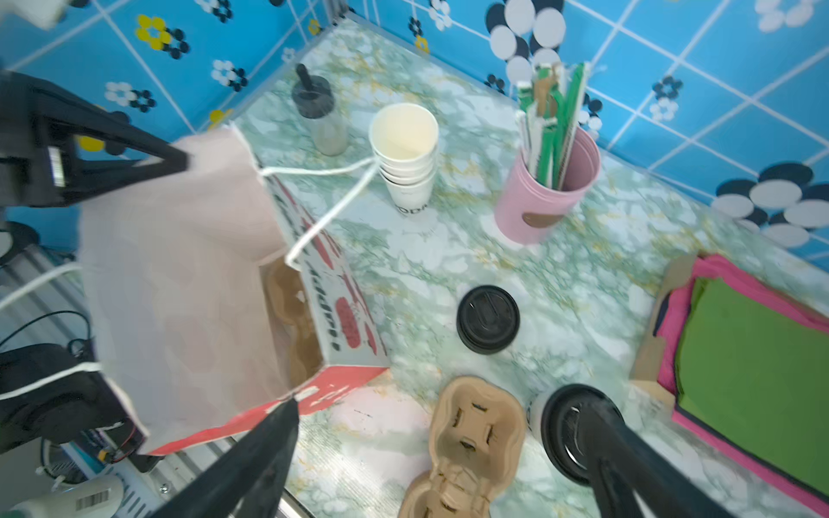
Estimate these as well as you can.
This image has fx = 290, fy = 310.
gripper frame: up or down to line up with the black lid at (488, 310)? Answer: down
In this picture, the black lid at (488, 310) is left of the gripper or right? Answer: right
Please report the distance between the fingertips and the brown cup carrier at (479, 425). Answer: roughly 32.9 cm
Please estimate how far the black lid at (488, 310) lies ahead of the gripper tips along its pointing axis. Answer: roughly 26.2 cm
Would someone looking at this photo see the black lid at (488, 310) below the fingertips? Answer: no
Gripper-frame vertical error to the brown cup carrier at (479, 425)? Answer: 27.0 cm down
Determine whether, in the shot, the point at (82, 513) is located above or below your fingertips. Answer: below
